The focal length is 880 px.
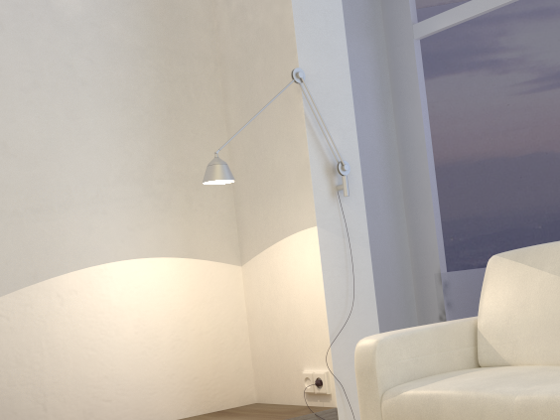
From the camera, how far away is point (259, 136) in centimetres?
484

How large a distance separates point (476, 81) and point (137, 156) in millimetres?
6787

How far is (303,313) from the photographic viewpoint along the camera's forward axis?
459 cm

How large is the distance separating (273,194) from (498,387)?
2099mm

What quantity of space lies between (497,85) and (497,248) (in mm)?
1956

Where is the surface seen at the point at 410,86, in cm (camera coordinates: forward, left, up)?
(746, -110, 104)

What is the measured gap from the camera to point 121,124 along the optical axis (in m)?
4.70

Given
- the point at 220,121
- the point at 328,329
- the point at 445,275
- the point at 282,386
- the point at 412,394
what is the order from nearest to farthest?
the point at 412,394
the point at 328,329
the point at 282,386
the point at 220,121
the point at 445,275

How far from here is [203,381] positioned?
15.7 ft

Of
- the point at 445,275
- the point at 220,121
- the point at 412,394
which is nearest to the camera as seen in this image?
the point at 412,394

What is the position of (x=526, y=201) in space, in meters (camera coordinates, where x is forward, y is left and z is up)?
(10.40, -2.94, 0.11)

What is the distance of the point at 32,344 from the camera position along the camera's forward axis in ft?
13.9

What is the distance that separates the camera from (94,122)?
4612mm

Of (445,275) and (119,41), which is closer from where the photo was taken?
(119,41)

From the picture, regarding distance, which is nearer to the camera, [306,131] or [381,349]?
[381,349]

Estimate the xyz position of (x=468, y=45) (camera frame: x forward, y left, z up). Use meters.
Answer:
(10.67, -2.28, 1.99)

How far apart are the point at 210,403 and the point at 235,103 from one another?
1.67 meters

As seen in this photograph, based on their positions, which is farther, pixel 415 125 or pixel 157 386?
pixel 415 125

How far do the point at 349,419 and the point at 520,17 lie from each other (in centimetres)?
743

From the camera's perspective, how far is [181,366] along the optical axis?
15.4ft

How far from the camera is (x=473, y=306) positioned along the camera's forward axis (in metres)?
7.43

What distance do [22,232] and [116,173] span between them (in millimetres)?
601

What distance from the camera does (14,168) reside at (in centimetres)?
432
